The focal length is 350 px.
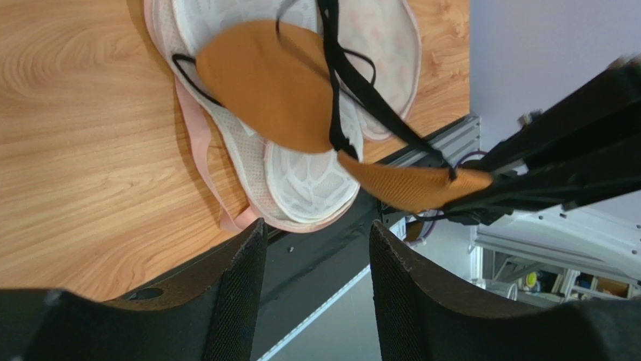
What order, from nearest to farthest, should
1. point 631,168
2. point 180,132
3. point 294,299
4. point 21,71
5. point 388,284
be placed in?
point 388,284 < point 631,168 < point 21,71 < point 180,132 < point 294,299

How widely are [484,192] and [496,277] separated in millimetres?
747

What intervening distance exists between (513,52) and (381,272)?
71.1cm

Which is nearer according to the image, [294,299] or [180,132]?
[180,132]

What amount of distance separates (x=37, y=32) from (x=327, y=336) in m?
0.430

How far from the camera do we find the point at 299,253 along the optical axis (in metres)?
0.406

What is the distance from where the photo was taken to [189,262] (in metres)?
0.308

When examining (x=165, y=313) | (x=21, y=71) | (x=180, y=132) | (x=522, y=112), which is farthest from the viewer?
(x=522, y=112)

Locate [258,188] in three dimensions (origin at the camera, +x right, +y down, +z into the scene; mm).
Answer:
(-59, 7, 333)

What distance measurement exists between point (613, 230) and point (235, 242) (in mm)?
508

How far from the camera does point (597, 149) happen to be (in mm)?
203

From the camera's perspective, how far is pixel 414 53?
0.536m

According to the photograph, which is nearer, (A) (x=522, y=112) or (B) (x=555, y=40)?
(B) (x=555, y=40)

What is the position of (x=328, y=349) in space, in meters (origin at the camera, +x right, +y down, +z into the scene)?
(0.010, 0.227, 0.469)

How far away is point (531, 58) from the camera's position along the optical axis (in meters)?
0.658

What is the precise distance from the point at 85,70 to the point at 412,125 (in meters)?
0.449

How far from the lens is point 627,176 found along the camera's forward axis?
188mm

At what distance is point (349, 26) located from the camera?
418mm

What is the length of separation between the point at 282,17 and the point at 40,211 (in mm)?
261

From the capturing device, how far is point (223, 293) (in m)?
0.080

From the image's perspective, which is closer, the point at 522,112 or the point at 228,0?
the point at 228,0

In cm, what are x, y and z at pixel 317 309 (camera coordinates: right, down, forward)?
(-0.4, 16.2, 44.0)

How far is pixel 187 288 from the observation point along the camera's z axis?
2.96 inches
